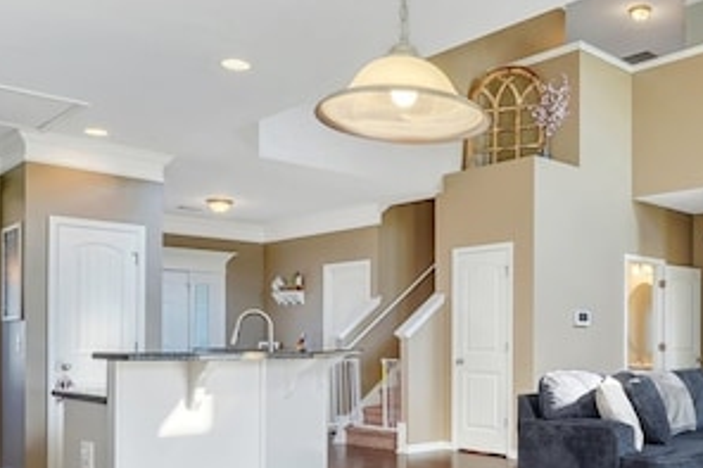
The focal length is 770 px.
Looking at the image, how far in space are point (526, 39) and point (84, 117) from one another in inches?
190

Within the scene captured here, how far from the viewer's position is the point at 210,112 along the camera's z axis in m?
5.94

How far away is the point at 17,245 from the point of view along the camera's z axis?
6.69m

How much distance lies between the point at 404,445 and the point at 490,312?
5.17ft

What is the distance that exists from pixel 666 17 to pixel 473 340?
5.10m

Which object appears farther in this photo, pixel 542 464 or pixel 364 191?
pixel 364 191

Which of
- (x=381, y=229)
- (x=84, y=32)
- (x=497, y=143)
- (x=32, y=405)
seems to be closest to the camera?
(x=84, y=32)

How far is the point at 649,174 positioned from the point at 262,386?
571 centimetres

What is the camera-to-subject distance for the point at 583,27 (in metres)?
10.0

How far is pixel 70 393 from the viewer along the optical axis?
3454 millimetres

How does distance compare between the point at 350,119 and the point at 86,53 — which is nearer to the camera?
the point at 350,119

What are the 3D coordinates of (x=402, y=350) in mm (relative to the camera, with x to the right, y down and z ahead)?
(528, 1182, 7754)

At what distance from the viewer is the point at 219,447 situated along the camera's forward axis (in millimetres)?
3268

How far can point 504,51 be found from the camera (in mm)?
8857

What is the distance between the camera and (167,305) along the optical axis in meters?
11.2

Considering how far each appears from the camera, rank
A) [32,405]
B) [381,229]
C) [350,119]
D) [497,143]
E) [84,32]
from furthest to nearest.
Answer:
[381,229], [497,143], [32,405], [84,32], [350,119]

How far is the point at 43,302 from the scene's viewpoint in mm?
6514

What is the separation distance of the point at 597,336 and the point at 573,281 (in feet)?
2.18

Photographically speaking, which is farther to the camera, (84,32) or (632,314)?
(632,314)

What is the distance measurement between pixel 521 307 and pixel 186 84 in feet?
11.5

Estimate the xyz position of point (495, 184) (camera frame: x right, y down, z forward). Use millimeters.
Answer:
(1423, -488, 7527)

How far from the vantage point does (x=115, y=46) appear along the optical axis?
4.76 m

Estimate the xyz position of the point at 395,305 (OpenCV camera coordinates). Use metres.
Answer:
(0.55, 0.86, 9.24)
